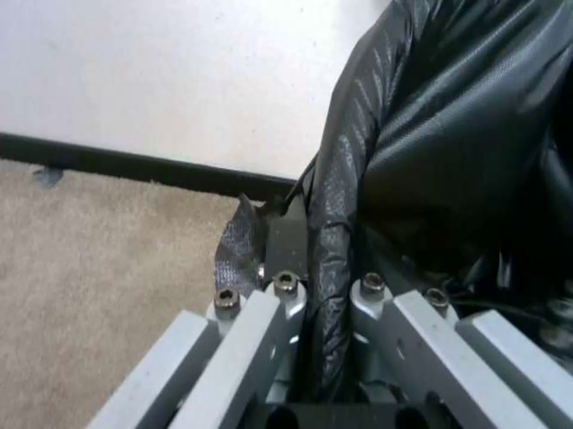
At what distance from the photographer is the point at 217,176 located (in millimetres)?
648

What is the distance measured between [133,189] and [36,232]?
0.596 feet

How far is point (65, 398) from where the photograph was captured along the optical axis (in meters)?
0.400

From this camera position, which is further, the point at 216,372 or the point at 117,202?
the point at 117,202

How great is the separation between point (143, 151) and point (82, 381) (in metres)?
0.364

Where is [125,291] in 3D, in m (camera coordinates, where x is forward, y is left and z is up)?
(0.503, 0.278, -0.098)

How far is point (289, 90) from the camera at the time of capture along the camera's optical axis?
0.538m

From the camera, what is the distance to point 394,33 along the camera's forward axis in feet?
0.425

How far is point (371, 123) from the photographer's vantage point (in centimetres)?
12.3

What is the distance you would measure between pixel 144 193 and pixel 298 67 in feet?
1.284

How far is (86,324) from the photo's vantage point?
18.23 inches

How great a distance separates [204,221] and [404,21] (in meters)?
0.538

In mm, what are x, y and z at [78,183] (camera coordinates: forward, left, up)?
(636, 457, 55)

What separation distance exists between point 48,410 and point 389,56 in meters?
0.515

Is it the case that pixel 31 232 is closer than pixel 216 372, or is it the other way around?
pixel 216 372

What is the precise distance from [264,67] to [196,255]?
0.294 metres

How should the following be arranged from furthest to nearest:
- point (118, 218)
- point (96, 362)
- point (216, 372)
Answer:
point (118, 218), point (96, 362), point (216, 372)

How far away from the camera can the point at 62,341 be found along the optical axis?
443 millimetres

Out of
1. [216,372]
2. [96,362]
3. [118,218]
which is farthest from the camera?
[118,218]

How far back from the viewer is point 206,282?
529 mm

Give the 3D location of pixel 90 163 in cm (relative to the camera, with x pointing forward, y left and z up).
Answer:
(65.1, 44.0, 9.0)

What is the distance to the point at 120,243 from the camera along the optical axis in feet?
1.834

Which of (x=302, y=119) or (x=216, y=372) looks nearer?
(x=216, y=372)
